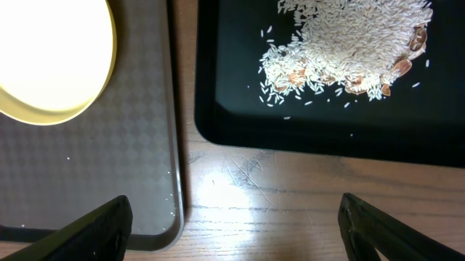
**Question:** left shift needed to align gripper with the black tray at (404, 127)?
**Answer:** No

**Question:** Along the approach vector, what's the offset from the TCP to the black tray at (404, 127) in metres? No need to be exact.
**Answer:** 0.13 metres

